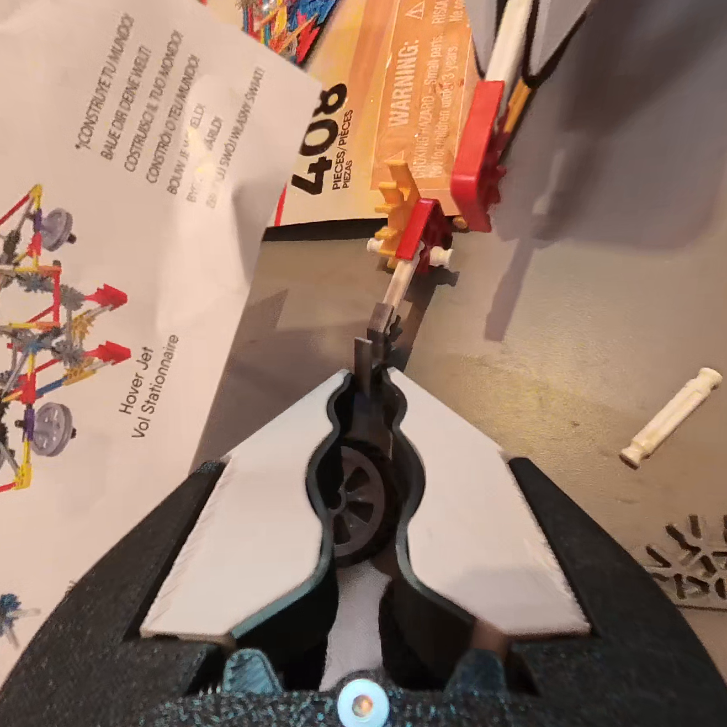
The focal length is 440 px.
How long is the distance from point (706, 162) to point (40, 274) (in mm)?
183

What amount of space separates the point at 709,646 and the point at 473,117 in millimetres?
143

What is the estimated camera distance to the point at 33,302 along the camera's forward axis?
83 millimetres

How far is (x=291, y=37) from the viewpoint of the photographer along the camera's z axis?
0.747 ft

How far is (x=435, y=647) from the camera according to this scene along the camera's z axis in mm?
66

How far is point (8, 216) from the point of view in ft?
0.27

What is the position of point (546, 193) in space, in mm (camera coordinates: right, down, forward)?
(65, -57, 164)

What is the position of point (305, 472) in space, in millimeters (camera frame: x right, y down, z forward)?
(-12, 23, 89)

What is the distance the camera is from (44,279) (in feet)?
0.28

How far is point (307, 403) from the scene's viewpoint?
0.12 meters

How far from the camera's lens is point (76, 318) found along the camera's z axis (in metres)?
0.09

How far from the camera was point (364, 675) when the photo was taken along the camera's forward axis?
0.13 m

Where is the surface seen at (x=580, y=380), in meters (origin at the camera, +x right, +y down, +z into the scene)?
(0.069, 0.007, 0.139)

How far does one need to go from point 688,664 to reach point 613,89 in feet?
0.59

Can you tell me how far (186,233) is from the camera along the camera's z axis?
9.9 cm
